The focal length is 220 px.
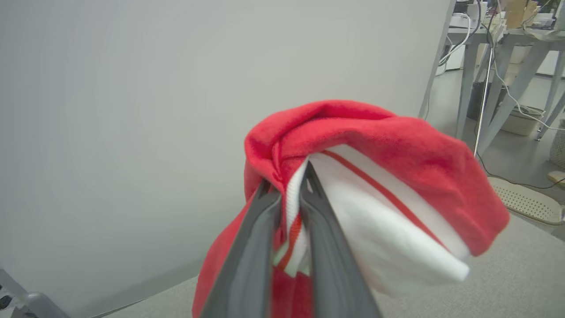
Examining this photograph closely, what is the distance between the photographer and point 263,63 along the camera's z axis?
1.460ft

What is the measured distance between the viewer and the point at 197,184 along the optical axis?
51.5 cm

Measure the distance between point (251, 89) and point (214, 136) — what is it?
0.130 metres

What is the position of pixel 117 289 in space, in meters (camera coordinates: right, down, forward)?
(-0.441, 0.374, 0.559)

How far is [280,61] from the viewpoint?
17.88 inches

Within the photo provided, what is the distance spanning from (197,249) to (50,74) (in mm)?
501

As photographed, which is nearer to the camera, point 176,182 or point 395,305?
point 395,305

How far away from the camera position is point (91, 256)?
0.494 metres

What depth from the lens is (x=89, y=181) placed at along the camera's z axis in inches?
16.62

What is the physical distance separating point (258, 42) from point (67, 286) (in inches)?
29.19

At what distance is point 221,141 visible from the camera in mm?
489

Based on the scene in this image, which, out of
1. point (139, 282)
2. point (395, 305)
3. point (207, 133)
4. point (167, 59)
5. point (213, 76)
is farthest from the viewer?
point (139, 282)

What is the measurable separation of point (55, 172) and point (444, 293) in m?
0.727

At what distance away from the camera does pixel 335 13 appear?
1.426 ft

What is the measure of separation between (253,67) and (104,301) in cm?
69.9

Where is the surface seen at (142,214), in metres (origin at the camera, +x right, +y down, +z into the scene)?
(-0.323, 0.147, 0.497)

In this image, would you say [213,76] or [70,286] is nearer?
[213,76]

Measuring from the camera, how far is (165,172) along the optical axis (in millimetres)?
473

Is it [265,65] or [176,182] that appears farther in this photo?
[176,182]

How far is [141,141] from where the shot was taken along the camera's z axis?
426 mm

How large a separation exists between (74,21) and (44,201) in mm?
350

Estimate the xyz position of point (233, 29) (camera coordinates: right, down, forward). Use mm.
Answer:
(-87, -226, 394)

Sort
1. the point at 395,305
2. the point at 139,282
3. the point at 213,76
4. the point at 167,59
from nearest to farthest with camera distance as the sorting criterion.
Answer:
the point at 395,305
the point at 167,59
the point at 213,76
the point at 139,282
